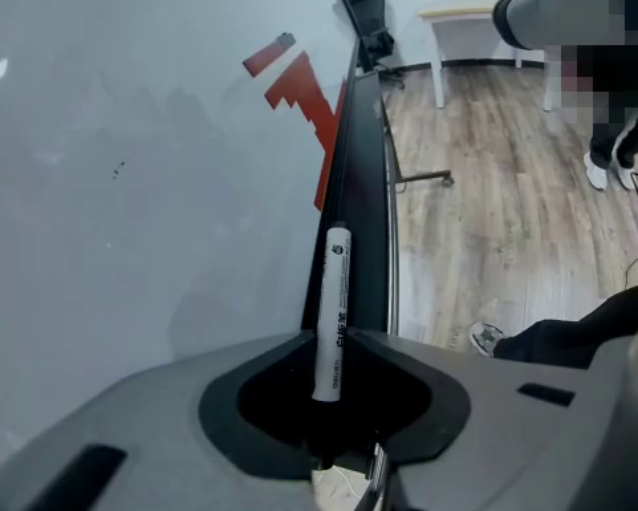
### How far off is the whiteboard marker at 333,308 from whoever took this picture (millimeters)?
120

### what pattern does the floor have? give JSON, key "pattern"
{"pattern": "wood grain planks"}

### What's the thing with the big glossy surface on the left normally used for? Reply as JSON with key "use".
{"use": "writing and drawing with dry-erase markers"}

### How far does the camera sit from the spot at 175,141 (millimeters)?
56

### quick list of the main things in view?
whiteboard, marker, gripper, white table, wood-look floor, people's legs and shoes

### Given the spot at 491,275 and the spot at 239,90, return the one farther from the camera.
spot at 491,275

